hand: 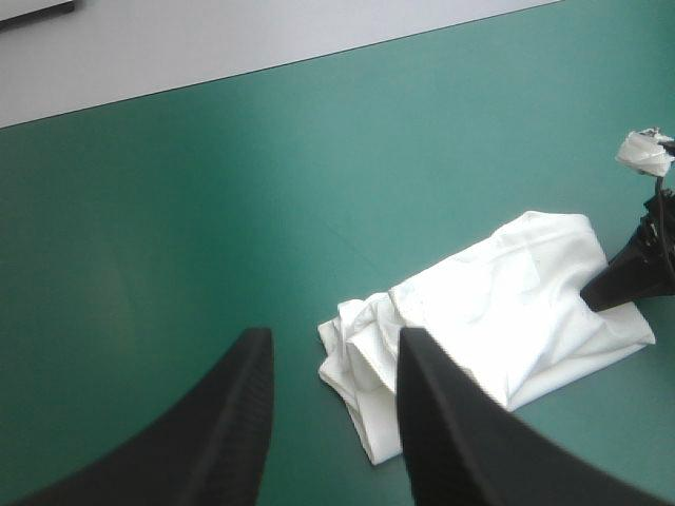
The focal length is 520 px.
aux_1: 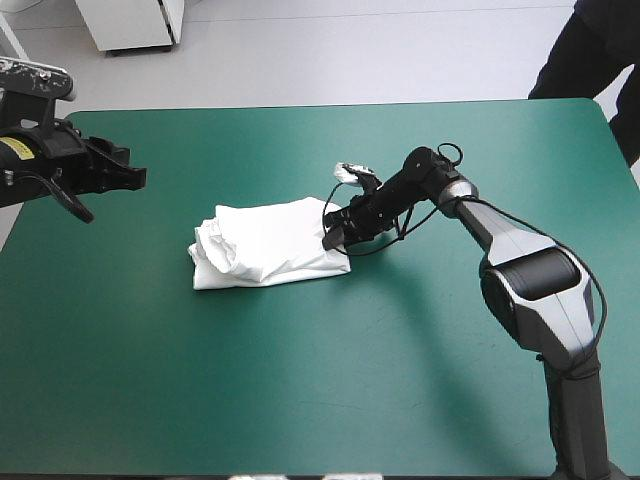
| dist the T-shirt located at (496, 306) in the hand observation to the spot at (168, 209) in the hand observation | 339 mm |
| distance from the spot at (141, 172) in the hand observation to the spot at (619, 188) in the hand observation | 497 mm |
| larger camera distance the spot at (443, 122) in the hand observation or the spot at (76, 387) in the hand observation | the spot at (443, 122) in the hand observation |
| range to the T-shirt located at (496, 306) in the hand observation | 473 mm |
